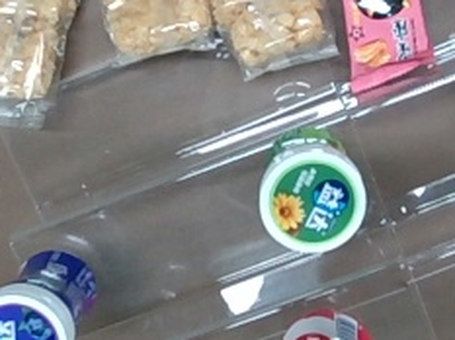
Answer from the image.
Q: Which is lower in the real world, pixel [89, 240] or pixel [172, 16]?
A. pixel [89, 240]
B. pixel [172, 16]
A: A
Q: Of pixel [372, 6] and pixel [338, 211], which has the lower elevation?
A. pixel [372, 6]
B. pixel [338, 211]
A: A
